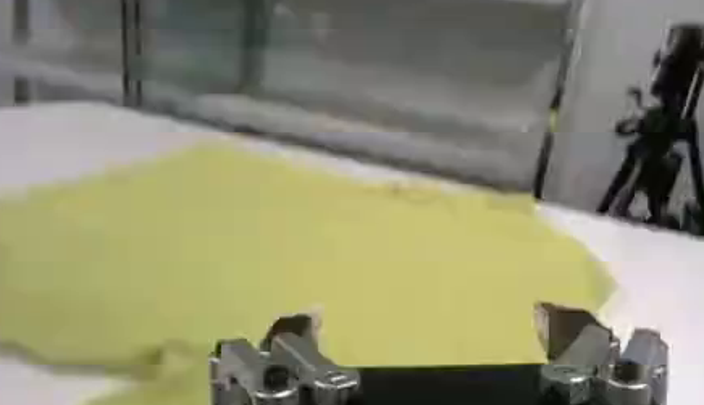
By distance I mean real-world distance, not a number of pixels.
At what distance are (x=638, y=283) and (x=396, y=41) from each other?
3.847 ft

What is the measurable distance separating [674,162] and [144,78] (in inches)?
48.33

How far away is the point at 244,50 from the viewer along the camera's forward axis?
1630mm

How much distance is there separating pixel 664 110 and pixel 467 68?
54.3 centimetres

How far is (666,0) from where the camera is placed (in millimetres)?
1314

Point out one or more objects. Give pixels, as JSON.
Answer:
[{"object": "T-shirt", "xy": [272, 246]}]

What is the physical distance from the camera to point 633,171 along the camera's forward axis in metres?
1.13

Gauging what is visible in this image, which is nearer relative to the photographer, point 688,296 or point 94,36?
point 688,296

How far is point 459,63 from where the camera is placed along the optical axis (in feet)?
4.72

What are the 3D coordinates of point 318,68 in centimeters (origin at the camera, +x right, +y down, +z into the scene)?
(-9.4, -40.4, 162.0)

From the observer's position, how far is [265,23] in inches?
64.96

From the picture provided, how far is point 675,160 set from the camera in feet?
3.41

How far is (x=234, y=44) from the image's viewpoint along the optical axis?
5.171 feet

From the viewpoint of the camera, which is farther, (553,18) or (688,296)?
(553,18)

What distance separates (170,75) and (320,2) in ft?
1.58

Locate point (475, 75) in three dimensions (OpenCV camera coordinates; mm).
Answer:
(344, -352, 1428)

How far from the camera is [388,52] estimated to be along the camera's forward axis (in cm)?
151.8
